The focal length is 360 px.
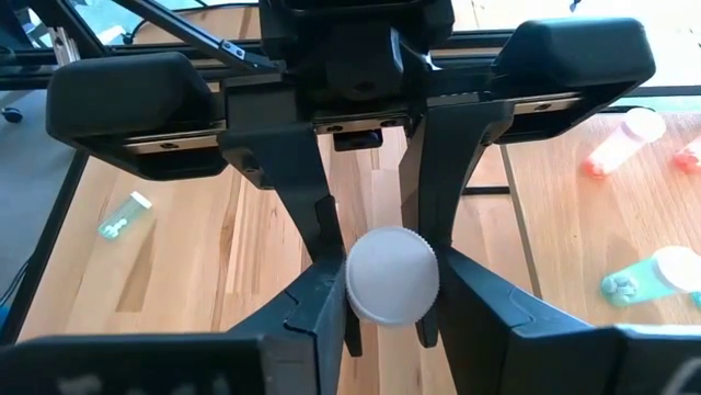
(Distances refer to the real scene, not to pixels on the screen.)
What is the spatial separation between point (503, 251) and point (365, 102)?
14.24 inches

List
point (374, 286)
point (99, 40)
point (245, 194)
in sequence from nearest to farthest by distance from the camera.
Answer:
point (374, 286) → point (245, 194) → point (99, 40)

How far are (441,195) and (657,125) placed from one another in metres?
0.227

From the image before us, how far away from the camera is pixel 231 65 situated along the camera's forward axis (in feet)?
1.732

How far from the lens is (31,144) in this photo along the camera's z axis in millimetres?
1498

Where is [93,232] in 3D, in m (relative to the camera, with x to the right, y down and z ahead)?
(-0.336, 0.044, 0.447)

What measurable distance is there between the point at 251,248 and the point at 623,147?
38.4cm

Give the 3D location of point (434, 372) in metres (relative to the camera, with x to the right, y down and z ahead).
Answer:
(0.080, 0.182, 0.368)

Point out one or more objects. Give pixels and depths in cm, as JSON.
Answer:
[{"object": "white cap", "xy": [393, 275], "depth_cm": 9.4}]

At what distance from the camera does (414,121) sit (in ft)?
0.403

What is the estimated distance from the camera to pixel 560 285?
0.853 feet

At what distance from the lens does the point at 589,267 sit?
0.873 feet

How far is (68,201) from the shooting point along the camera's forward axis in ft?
1.533

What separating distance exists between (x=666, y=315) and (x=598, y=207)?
0.286 feet

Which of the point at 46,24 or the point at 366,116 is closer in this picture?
the point at 366,116

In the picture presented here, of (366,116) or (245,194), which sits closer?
(366,116)

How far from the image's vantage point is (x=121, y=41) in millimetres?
585

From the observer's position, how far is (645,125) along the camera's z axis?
0.819ft
